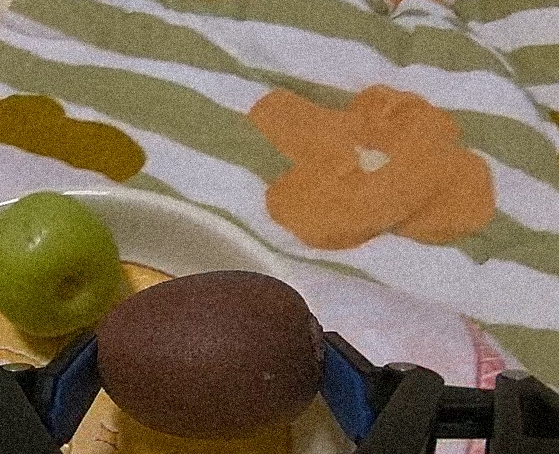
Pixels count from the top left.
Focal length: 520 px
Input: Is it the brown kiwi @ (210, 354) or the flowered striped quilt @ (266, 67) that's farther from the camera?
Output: The flowered striped quilt
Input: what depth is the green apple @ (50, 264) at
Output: 16.5 cm
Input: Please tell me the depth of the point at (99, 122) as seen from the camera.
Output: 54.0 cm
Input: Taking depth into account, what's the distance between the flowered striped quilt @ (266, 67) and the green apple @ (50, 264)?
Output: 51.7 cm
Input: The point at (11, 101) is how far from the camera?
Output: 56.6 cm
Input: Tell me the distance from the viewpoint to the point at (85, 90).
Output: 57.8 cm
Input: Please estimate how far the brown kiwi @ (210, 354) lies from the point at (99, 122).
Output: 48.3 cm
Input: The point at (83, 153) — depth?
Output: 50.6 cm
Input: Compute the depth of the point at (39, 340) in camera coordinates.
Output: 18.9 cm
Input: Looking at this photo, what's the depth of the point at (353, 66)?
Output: 62.7 cm
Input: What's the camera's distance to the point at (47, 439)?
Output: 6.7 cm
